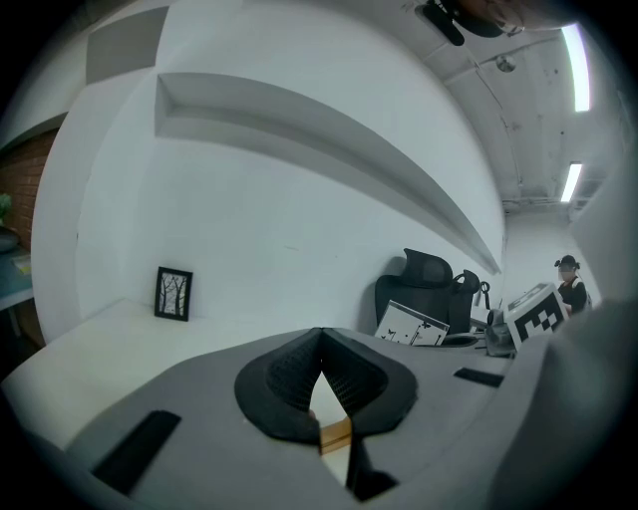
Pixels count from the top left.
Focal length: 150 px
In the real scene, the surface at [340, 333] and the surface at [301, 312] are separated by 463 mm, point to point.
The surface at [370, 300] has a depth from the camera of 657 mm.
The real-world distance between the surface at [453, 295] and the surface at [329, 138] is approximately 1164 mm.
